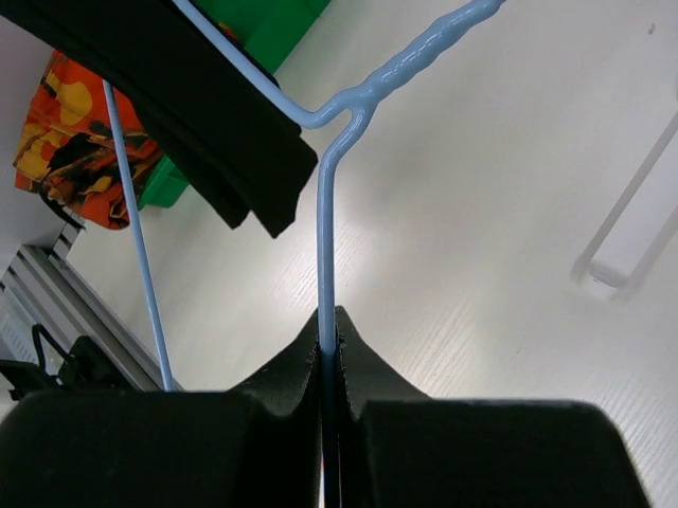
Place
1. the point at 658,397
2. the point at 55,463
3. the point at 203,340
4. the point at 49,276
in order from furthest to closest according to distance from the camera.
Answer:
the point at 49,276
the point at 203,340
the point at 658,397
the point at 55,463

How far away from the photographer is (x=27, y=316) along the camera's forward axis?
60.6cm

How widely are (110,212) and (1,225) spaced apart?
298 mm

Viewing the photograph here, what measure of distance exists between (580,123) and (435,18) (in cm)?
18.0

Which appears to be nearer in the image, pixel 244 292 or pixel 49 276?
pixel 244 292

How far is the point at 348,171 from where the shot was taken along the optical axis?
17.13 inches

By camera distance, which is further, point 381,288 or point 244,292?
point 244,292

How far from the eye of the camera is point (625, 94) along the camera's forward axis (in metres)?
0.343

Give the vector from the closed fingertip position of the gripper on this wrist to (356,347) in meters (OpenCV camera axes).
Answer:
(0.008, 0.003, -0.043)

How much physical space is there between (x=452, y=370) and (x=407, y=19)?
0.357m

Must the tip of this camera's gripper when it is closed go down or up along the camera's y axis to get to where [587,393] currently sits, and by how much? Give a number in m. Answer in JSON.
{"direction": "down", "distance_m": 0.088}

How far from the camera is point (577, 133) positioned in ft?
1.160

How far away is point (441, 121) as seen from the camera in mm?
403

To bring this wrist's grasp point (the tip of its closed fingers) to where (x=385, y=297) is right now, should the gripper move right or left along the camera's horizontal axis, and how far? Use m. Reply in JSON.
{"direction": "right", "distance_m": 0.048}

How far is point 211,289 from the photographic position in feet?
1.593

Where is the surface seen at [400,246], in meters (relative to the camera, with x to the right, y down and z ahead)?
(0.060, -0.011, 0.403)

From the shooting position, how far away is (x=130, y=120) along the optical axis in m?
0.473

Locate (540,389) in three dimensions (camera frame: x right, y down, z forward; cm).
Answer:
(16.7, 11.0, 34.1)

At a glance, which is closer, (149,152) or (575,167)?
(575,167)

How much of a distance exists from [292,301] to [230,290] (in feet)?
0.271

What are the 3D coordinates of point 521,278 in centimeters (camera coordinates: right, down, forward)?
(15.8, 1.8, 35.7)

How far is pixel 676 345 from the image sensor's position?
0.309 m

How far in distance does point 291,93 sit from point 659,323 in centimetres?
41.6

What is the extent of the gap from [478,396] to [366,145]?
0.265 metres

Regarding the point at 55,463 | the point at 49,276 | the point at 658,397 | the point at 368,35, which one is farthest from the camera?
the point at 49,276

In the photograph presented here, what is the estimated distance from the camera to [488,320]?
0.363 meters

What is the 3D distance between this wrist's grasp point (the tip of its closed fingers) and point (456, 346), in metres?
0.255
